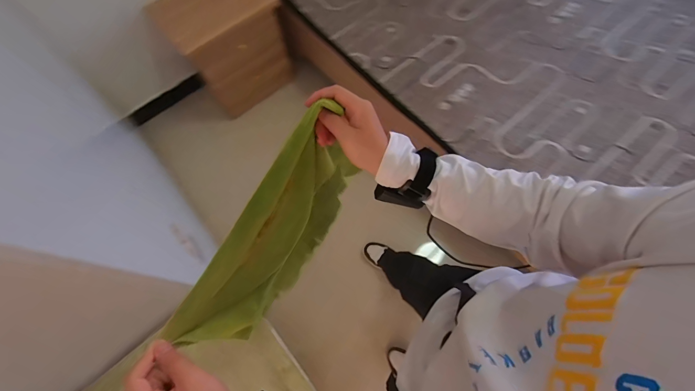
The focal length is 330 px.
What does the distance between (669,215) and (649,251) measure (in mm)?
40

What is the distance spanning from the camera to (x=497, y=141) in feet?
3.665

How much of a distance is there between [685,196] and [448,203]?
0.691 feet

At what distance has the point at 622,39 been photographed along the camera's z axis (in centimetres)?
124.8

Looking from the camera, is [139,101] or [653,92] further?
[139,101]

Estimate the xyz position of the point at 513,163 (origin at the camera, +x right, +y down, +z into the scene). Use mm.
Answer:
(559, -107, 1102)

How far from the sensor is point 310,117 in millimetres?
380

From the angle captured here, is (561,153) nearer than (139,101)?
Yes

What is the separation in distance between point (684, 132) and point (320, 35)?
1364mm

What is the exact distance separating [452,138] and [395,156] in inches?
32.07

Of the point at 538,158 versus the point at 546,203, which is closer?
the point at 546,203

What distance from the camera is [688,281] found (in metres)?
0.209

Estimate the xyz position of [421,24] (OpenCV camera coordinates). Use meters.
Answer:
(0.304, -0.696, 1.336)

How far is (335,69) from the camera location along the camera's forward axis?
1.374 metres

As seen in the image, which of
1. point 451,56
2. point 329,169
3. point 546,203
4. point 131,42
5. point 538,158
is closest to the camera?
point 546,203

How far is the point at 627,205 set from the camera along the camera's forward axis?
29.5 centimetres

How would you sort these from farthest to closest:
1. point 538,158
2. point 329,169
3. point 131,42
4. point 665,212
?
1. point 131,42
2. point 538,158
3. point 329,169
4. point 665,212

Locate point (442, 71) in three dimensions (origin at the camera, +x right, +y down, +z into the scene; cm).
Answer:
(35.3, -45.9, 121.2)

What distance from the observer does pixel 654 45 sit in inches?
48.86

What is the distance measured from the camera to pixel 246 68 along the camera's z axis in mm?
1473

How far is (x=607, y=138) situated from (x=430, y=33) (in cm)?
74.0

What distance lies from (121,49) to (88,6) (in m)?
0.683

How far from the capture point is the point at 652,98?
1187 millimetres
